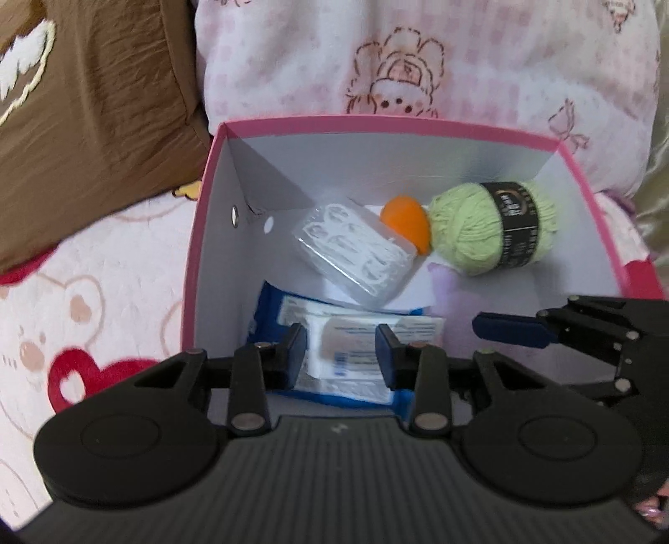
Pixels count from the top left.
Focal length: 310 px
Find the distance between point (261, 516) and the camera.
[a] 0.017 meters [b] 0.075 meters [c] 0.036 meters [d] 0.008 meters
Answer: c
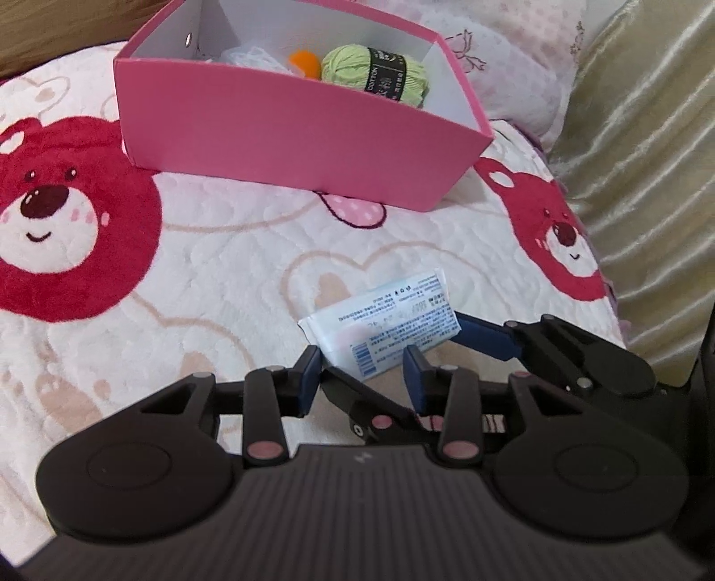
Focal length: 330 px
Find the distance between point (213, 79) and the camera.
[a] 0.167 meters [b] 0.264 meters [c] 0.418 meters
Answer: a
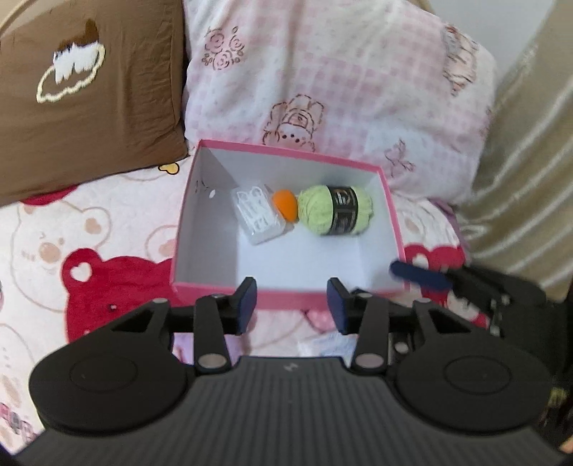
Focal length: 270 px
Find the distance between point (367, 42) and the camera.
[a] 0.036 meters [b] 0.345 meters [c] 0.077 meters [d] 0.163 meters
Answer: b
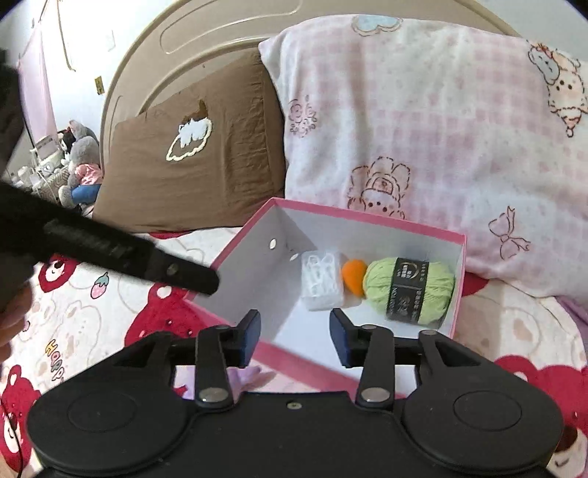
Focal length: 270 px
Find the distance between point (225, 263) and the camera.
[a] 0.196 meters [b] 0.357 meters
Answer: b
